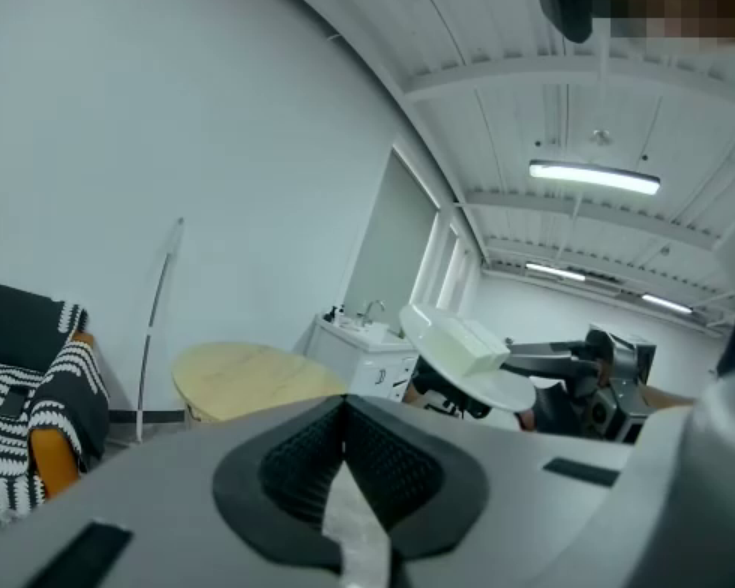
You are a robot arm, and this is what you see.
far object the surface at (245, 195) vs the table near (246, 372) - the surface at (245, 195)
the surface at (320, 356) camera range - 5 feet
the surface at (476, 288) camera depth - 17 feet
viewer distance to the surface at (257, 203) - 4 feet
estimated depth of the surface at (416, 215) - 9 feet
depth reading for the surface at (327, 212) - 5 feet
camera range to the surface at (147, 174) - 2 feet
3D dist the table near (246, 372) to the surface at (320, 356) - 3 feet
